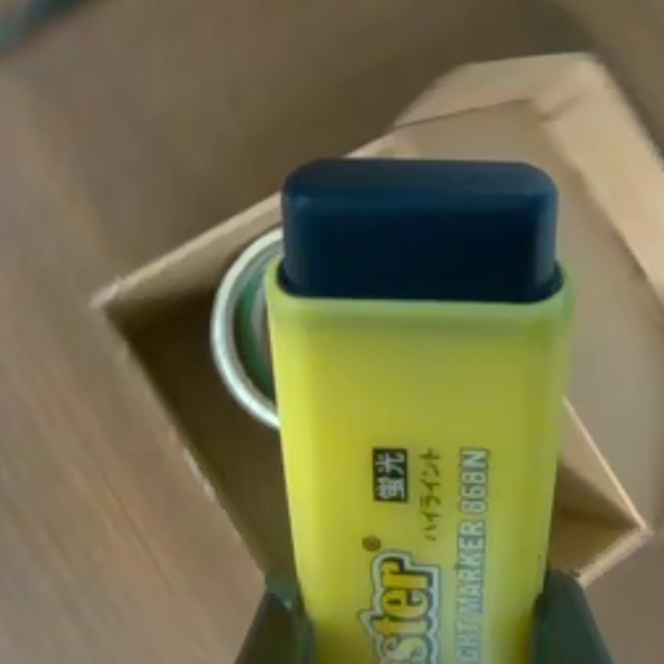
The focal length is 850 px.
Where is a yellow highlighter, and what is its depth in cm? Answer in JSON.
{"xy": [415, 284], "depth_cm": 6.8}
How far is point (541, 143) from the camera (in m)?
0.442
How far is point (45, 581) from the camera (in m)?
0.384
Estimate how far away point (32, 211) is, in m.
0.405
